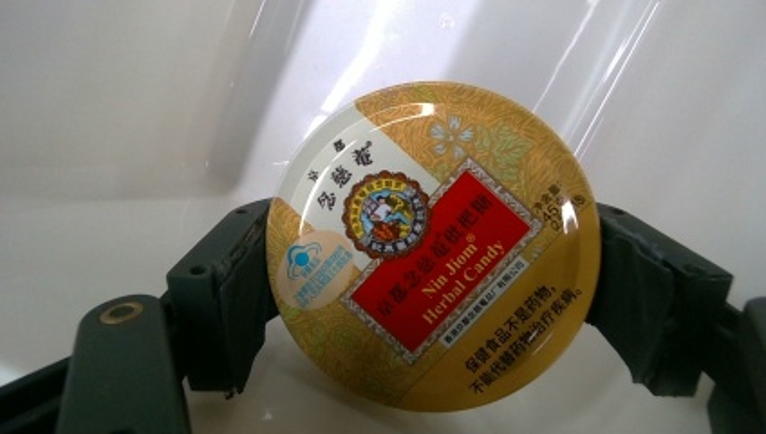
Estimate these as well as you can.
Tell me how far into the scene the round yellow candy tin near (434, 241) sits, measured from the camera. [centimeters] 7.1 cm
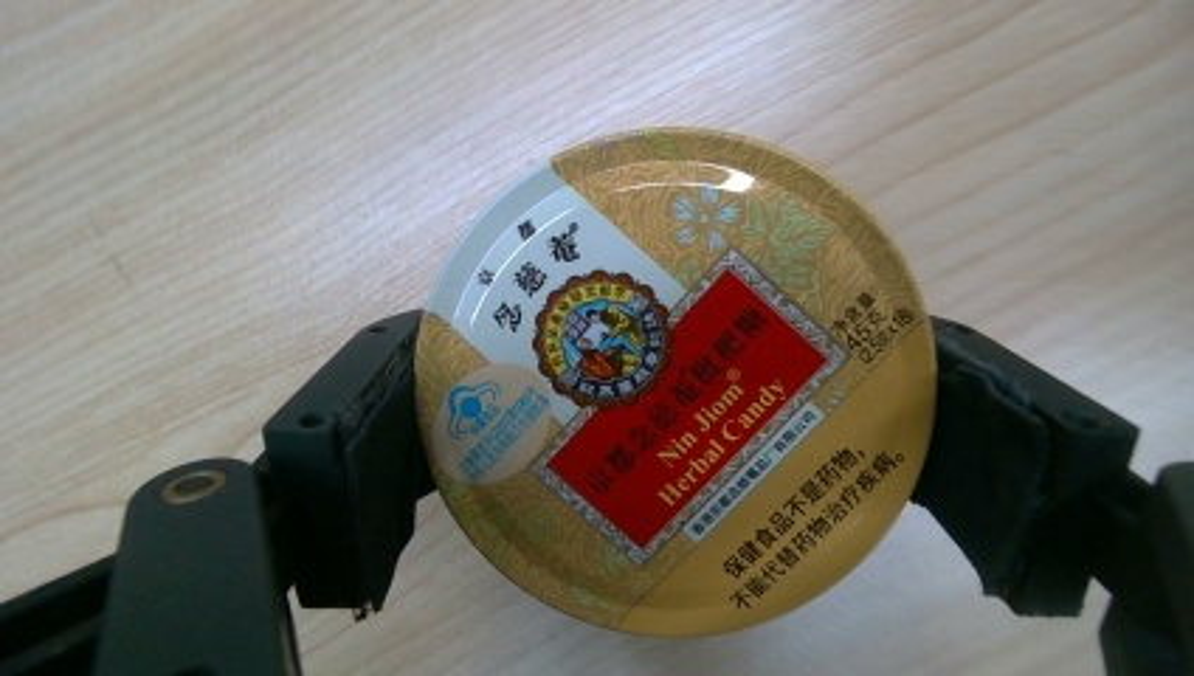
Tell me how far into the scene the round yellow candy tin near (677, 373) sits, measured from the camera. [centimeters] 7.2 cm
